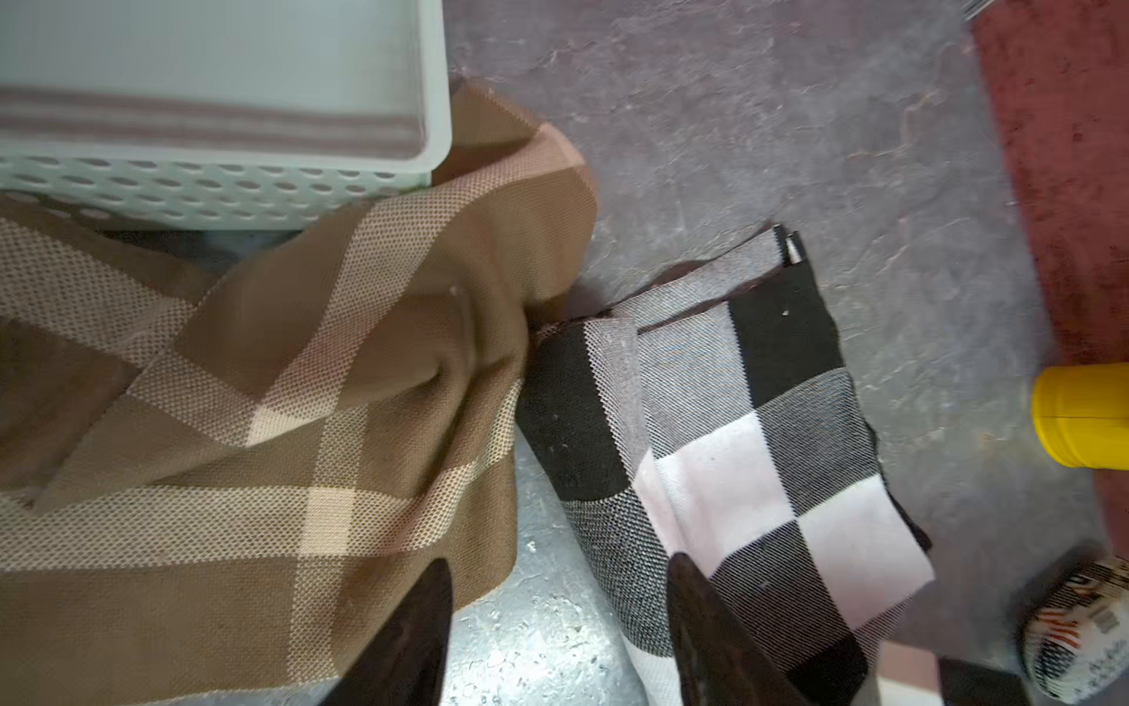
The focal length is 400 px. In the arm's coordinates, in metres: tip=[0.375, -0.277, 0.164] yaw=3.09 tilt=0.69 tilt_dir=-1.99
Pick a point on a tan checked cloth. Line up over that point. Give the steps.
Tan checked cloth: at (256, 432)
Spot straight below the gripper: (496, 489)
Error right in the image ≈ -0.112 m
Error up in the image ≈ 0.029 m
Image right, in the arm's axes = (cos(yaw), sin(yaw)) = (cos(3.09), sin(3.09)) = (-0.999, 0.052)
Image up, in the arm's axes = (-sin(yaw), cos(yaw)) = (-0.052, -0.999)
Move = error right × image right + error up × image up = -0.112 × (-0.999, 0.052) + 0.029 × (-0.052, -0.999) = (0.110, -0.035) m
Goal = tip + move = (0.375, -0.277) + (0.110, -0.035) = (0.485, -0.312) m
Distance to move = √(0.110² + (-0.035)²) = 0.115 m
Lined up to begin with (within 0.02 m)? 0.115 ≥ 0.02, so no
